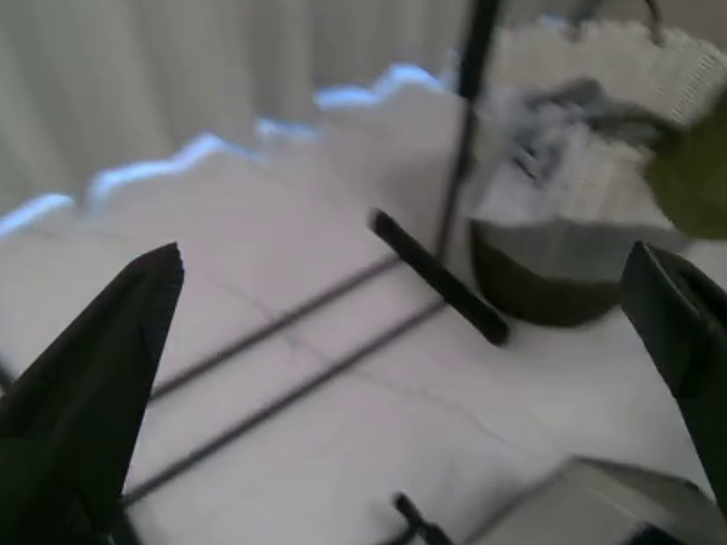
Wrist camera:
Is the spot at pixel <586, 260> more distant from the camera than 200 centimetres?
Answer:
no
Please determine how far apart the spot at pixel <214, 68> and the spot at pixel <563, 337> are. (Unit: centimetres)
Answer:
94.5 centimetres
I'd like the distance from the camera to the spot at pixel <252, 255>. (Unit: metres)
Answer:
1.213 metres
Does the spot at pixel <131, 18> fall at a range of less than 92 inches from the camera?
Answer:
yes
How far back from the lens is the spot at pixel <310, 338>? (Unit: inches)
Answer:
42.6 inches
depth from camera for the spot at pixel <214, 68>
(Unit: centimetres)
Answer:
127.8 centimetres
